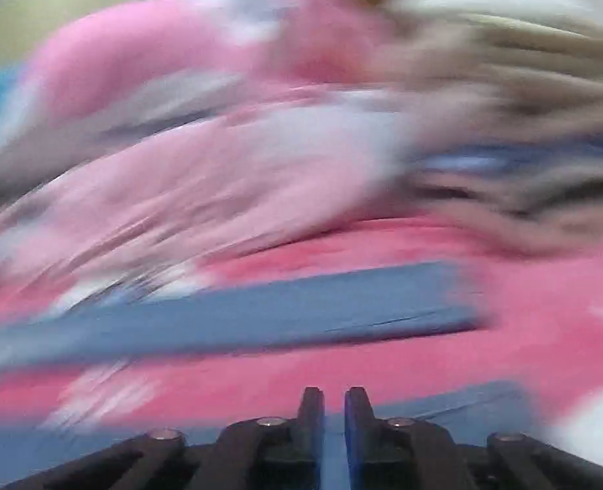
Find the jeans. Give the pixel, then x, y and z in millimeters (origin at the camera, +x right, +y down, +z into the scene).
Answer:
(190, 314), at (-87, 54, 375)

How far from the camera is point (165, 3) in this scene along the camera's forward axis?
0.793 m

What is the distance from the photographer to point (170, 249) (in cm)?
61.9

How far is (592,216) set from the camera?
0.357 meters

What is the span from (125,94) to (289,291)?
0.582 metres

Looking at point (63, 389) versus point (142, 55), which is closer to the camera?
point (63, 389)

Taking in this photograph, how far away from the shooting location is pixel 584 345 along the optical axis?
21.2 cm

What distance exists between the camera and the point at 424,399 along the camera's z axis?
0.206 m

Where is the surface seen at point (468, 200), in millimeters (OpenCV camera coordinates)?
(166, -47, 471)

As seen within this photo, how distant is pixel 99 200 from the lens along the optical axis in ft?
2.402

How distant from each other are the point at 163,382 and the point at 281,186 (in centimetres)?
39.1

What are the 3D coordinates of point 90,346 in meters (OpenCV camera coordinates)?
(-0.165, 0.076, 0.352)

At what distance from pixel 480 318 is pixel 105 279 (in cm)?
48.6

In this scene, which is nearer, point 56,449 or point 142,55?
point 56,449

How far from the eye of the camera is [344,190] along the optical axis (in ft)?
1.991

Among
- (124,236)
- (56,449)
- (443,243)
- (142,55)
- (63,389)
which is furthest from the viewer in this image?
(142,55)

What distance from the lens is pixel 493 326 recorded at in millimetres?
257

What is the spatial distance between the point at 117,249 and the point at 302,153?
28.0 centimetres
